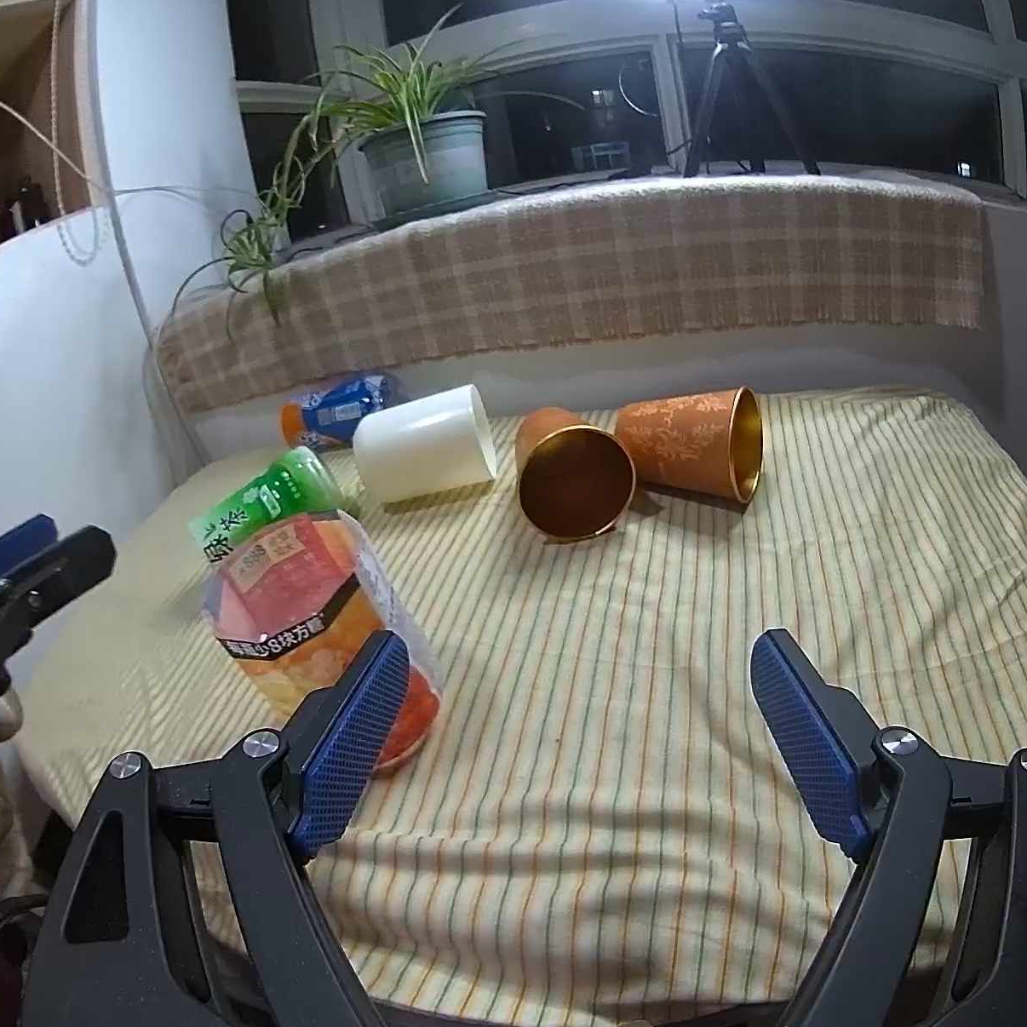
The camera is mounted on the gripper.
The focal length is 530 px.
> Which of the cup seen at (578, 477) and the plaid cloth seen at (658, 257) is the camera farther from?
The plaid cloth
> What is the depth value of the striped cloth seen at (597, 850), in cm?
16.8 cm
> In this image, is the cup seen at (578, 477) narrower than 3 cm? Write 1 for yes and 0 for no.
0
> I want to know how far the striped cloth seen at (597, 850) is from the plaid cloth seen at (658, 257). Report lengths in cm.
41.6 cm
